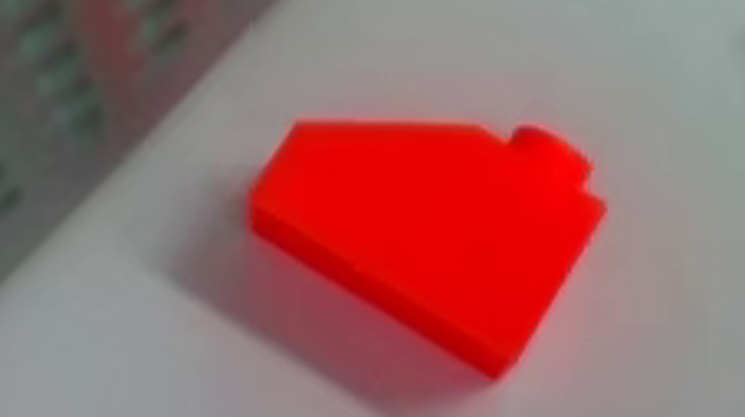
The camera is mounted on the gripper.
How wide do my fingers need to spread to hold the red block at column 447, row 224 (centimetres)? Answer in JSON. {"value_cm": 2.0}
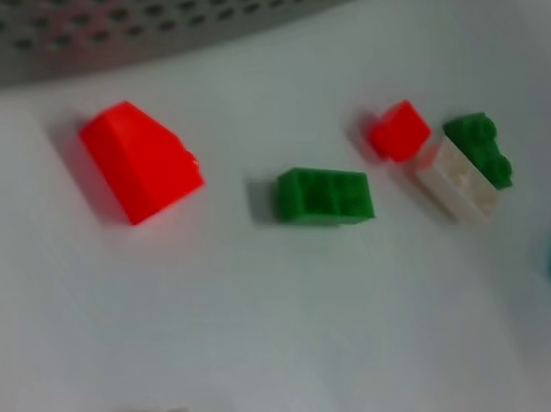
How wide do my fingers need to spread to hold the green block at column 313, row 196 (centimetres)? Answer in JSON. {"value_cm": 1.8}
